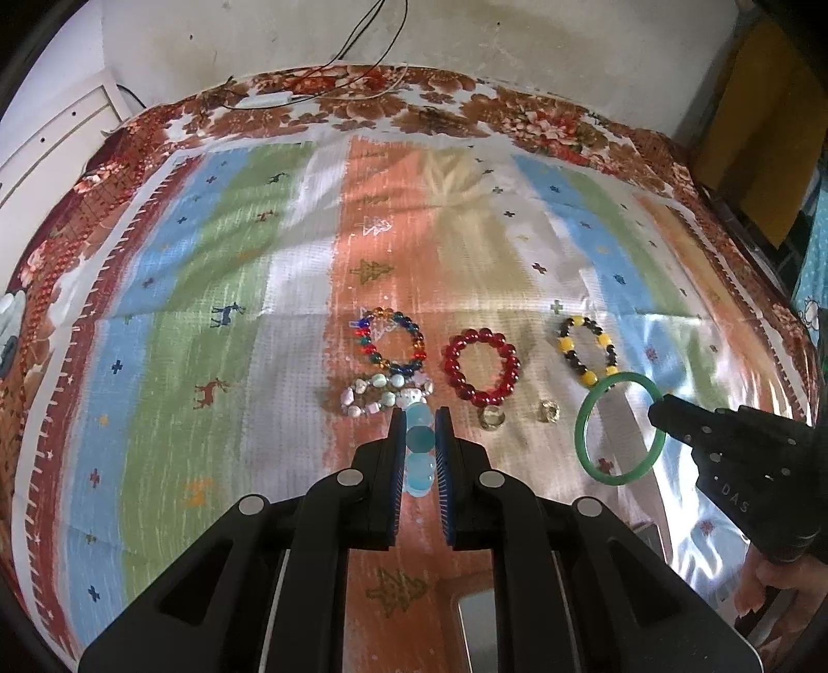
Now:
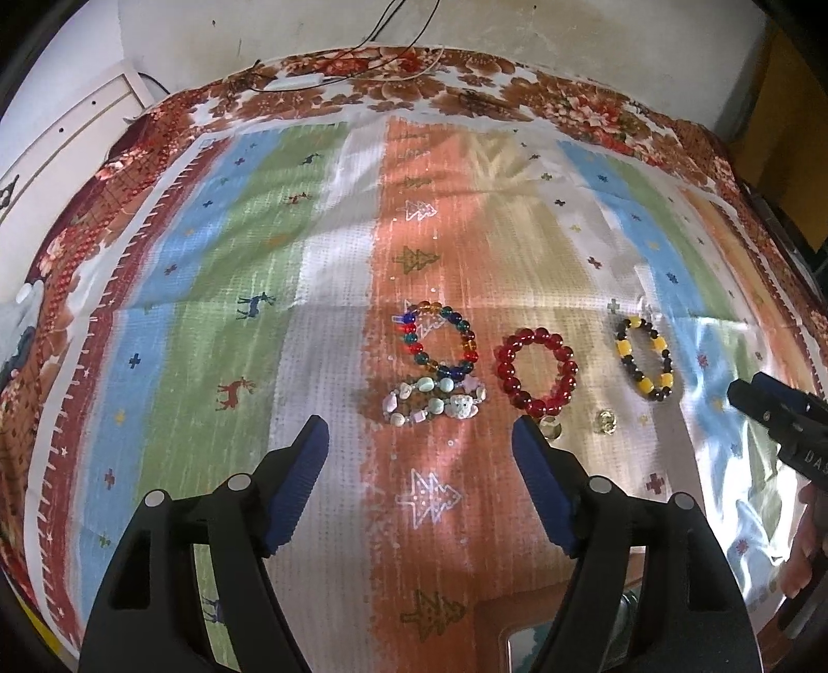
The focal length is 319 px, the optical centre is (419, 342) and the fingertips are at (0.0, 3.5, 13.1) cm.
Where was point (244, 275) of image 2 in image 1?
[216, 287]
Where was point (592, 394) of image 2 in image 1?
[534, 386]
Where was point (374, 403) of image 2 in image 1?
[333, 398]
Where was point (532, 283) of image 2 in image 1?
[478, 289]
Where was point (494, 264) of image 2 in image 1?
[444, 273]
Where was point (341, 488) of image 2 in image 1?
[306, 473]
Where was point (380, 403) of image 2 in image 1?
[339, 398]
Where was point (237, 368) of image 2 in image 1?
[212, 372]
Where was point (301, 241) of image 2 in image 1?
[268, 256]
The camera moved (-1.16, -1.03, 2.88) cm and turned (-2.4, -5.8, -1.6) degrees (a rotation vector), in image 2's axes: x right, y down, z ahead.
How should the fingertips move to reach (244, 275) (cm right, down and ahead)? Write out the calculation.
In image 1: (216, 287)
Lens distortion: too large to triangulate
Depth ~ 26.4 cm
Right of the camera ~ -16.6 cm
Down from the camera ~ -6.3 cm
From the fingertips = (right, down, depth) - fingertips = (-16.6, -6.3, 26.4) - (0.0, 3.5, 13.1) = (-16.6, -9.8, 13.3) cm
Would closing now pinch that exact spot? no
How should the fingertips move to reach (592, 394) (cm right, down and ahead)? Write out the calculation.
In image 1: (534, 386)
Lens distortion: too large to triangulate
Depth ~ 23.0 cm
Right of the camera ~ 14.1 cm
Down from the camera ~ 4.2 cm
From the fingertips = (right, down, depth) - fingertips = (14.1, 4.2, 23.0) - (0.0, 3.5, 13.1) = (14.1, 0.7, 9.9) cm
Would closing now pinch that exact spot? no
